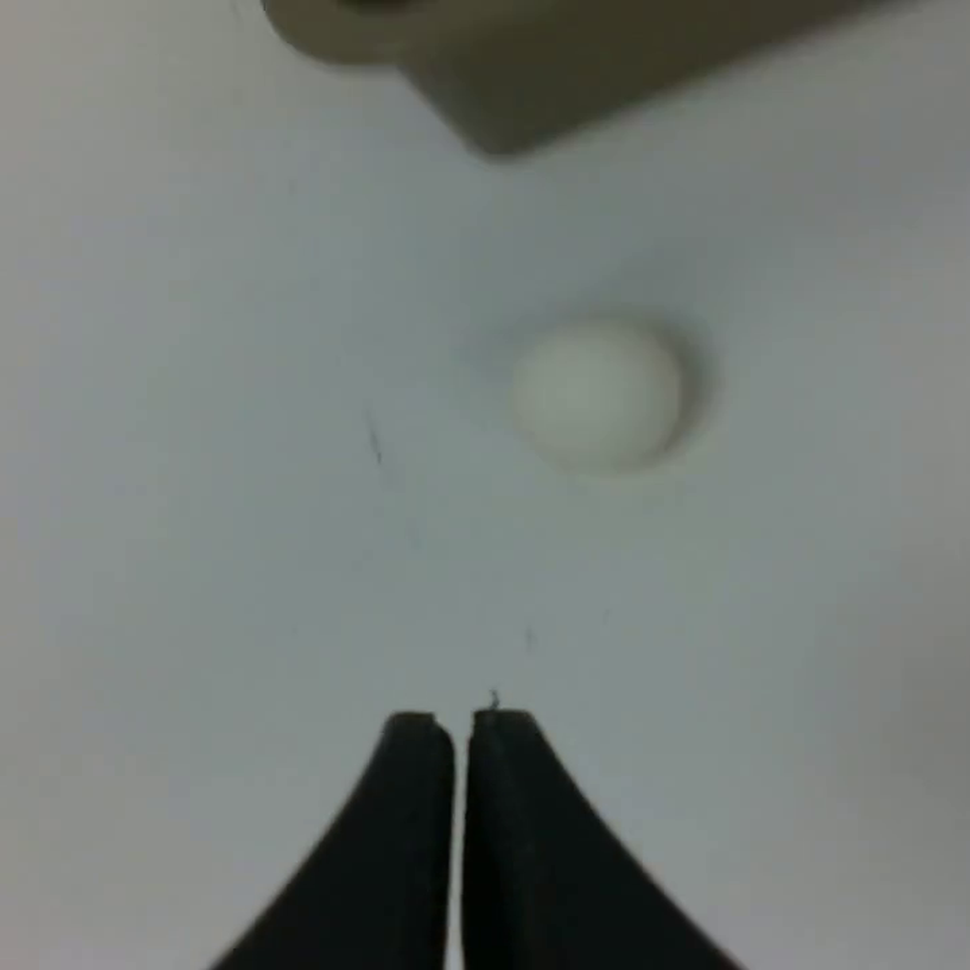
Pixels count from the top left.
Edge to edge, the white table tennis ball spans 5 cm.
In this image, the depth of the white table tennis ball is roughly 32 cm.
